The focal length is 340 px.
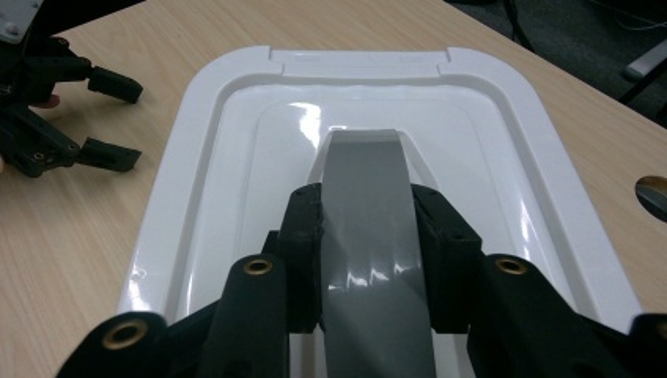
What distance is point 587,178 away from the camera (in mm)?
300

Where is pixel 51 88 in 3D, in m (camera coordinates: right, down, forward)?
(-0.243, -0.086, 0.292)

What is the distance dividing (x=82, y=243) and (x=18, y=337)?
0.223 feet

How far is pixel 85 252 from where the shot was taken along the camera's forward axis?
0.835ft

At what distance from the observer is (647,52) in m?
1.33

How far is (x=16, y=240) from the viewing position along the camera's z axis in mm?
258

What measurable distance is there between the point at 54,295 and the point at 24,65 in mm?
168

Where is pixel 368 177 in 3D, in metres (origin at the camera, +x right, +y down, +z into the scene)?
(0.010, -0.003, 0.099)

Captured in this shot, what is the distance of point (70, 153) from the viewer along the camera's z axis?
24.5 centimetres

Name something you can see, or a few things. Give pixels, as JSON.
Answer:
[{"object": "white lid", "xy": [236, 158]}]

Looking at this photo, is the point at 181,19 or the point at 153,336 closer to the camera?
the point at 153,336

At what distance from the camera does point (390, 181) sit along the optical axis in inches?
3.79

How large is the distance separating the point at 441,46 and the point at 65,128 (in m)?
0.40

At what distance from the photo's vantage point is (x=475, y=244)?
75 mm

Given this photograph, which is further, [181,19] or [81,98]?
[181,19]

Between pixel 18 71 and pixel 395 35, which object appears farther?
pixel 395 35

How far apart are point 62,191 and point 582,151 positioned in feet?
1.51

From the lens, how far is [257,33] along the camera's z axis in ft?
1.29
